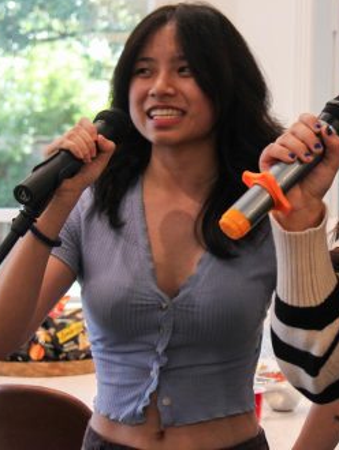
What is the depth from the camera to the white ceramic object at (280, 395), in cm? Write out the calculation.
Edges: (264, 397), (300, 397)
True size across the line of sight ≈ 9.2 cm
Size in the image = 300 − 264 = 36 px
Focal length ≈ 1040 px
Distance from the camera = focal length × true size / size in the image = 1040 × 9.2 / 36 = 265.8 cm
